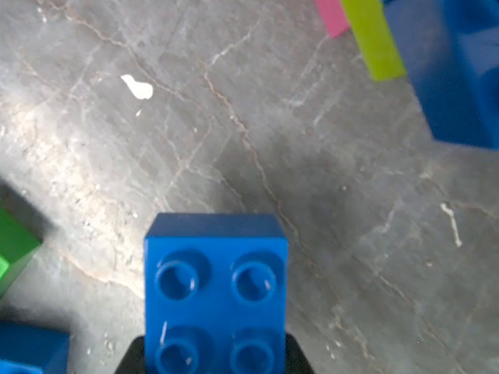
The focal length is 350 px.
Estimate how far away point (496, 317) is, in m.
0.122
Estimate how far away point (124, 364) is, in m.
0.081
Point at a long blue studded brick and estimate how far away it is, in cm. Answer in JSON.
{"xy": [214, 342], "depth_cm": 7.7}
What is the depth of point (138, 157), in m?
0.123
